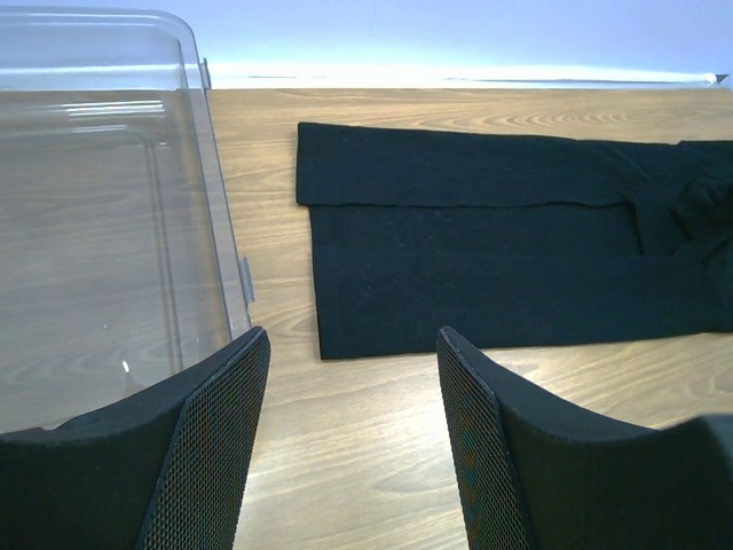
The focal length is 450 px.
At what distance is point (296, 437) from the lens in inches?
14.31

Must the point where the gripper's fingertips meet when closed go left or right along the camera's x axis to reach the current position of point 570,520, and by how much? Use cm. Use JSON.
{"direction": "right", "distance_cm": 3.1}

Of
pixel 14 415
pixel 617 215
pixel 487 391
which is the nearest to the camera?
pixel 487 391

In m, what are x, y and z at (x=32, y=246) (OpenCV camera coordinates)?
(-0.297, -0.030, 0.390)

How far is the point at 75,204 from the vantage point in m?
0.42

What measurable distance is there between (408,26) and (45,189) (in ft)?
1.49

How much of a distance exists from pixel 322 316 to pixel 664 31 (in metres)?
0.68

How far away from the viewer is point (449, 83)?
2.047 feet

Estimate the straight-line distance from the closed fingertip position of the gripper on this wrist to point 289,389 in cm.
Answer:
25.0

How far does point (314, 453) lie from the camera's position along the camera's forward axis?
0.36 metres

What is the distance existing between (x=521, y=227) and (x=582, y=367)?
16.7 cm

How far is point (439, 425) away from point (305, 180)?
282mm

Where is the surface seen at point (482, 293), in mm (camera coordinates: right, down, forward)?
(116, 13, 462)

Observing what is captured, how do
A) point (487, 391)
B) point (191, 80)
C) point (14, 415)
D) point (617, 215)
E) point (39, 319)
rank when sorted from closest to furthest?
1. point (487, 391)
2. point (14, 415)
3. point (39, 319)
4. point (191, 80)
5. point (617, 215)

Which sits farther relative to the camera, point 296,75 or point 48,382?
point 296,75

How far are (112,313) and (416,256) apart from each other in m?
0.29

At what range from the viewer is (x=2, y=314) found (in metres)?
0.36

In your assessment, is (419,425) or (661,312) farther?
(661,312)

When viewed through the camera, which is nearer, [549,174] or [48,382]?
[48,382]

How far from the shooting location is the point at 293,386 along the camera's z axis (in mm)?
382

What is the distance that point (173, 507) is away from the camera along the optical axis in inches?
3.03

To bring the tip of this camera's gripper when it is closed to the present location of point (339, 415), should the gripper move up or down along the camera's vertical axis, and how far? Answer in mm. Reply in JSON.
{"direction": "down", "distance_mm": 97}

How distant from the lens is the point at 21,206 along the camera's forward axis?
40.5 centimetres

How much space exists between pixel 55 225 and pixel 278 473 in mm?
300

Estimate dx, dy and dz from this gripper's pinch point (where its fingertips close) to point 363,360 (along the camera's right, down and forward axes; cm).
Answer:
(0.0, 5.5, 25.6)

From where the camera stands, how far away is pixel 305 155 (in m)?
0.50

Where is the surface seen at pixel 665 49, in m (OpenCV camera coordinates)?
(0.466, -0.364, 0.697)
